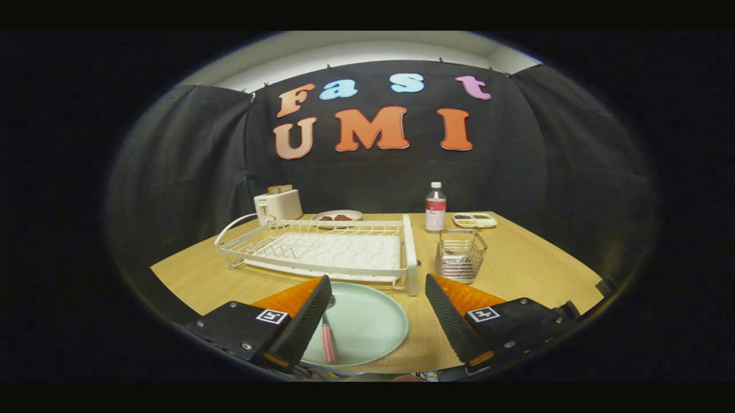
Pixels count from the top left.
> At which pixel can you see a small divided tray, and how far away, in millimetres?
[474, 219], 604 mm
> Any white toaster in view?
yes
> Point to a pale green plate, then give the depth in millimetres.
[368, 321], 213 mm
